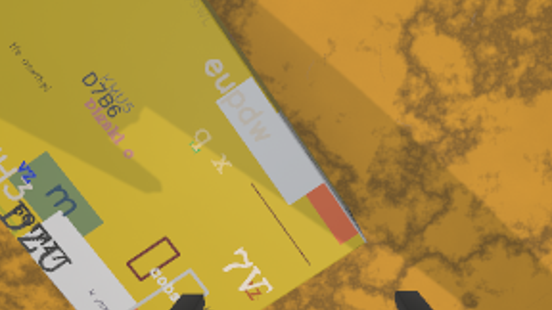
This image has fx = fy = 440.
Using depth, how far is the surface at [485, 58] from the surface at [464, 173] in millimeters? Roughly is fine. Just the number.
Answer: 69
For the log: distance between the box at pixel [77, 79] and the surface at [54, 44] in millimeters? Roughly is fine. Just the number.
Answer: 17
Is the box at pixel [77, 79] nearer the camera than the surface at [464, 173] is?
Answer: Yes.
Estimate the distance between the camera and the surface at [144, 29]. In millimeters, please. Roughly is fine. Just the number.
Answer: 197
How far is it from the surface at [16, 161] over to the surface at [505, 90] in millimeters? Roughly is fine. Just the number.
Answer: 260
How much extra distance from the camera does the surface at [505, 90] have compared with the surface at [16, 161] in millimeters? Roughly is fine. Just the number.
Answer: 45
